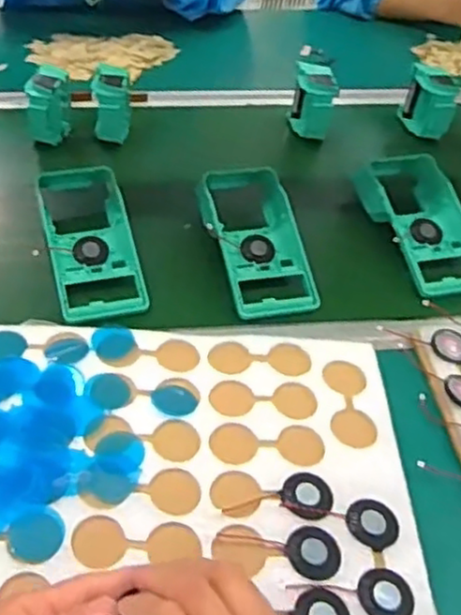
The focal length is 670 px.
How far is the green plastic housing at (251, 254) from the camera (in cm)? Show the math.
Edges: (232, 170), (281, 319)
Physical span ≈ 15.6 cm
Span in pixels = √((281 − 232)² + (319 − 170)²) = 157 px
Distance from the camera = focal length × physical span ÷ span in pixels = 670 × 15.6 ÷ 157 = 66.6 cm
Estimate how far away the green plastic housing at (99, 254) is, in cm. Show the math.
Edges: (74, 168), (108, 320)
Physical span ≈ 15.3 cm
Span in pixels = √((108 − 74)² + (320 − 168)²) = 156 px
Distance from the camera = focal length × physical span ÷ span in pixels = 670 × 15.3 ÷ 156 = 65.7 cm
